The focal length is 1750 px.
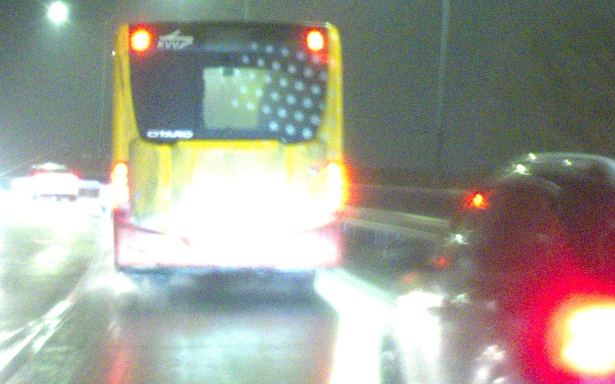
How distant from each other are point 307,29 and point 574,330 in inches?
514

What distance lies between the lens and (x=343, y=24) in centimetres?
1860

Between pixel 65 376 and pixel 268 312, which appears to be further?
pixel 268 312

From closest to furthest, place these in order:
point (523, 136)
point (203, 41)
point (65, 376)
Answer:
1. point (65, 376)
2. point (203, 41)
3. point (523, 136)

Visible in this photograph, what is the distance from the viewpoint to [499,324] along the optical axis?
278 inches

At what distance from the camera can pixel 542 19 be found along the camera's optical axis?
135ft

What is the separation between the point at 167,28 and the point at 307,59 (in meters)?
1.51

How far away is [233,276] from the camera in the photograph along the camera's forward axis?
1857 cm

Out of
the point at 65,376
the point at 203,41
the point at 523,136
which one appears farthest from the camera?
the point at 523,136

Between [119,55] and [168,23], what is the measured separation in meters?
0.61

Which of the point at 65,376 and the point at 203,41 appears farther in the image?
the point at 203,41

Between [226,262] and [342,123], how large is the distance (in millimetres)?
1911

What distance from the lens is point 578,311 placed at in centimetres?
565

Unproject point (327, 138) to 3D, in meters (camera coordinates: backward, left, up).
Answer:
(-18.63, -0.21, 0.57)

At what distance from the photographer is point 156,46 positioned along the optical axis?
60.5 ft

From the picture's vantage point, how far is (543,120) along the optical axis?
4089 centimetres

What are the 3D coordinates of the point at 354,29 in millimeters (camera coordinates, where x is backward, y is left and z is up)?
(-18656, -494, 1715)

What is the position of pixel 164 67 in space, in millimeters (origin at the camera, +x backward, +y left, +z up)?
(-18474, 1506, 1307)

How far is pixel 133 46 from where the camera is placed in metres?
18.4

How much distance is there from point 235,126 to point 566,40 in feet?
69.8

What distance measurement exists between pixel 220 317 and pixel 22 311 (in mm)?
2074

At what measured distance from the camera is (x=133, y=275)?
18453 mm
